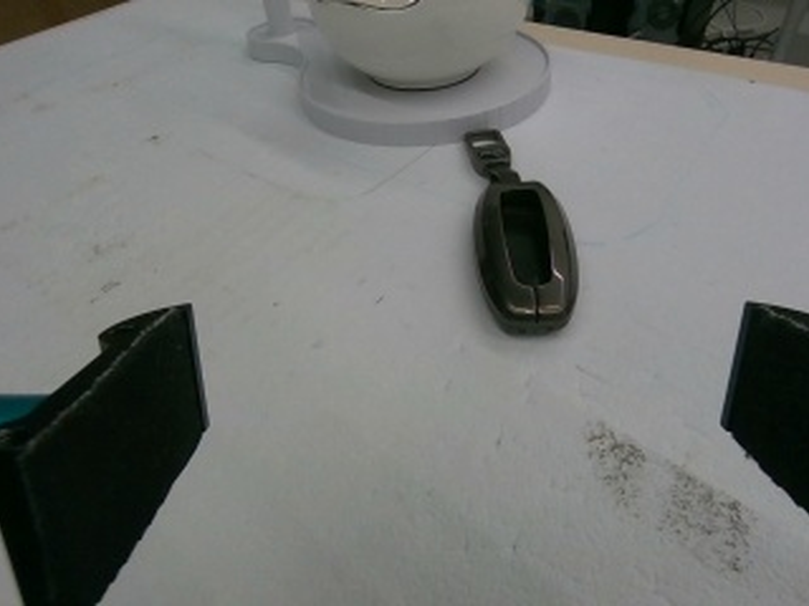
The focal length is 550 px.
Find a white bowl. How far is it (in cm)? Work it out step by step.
Position in the image: (418, 39)
Edges: (329, 44), (509, 44)
Size in pixels = 509 − 329 = 180 px
True size ≈ 10.4 cm
Distance = focal length × true size ÷ size in pixels = 550 × 10.4 ÷ 180 = 31.8 cm
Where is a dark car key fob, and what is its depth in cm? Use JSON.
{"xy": [524, 253], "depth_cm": 22.3}
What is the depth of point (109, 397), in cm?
6.8
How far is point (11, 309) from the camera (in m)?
0.24
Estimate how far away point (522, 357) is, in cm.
20.2
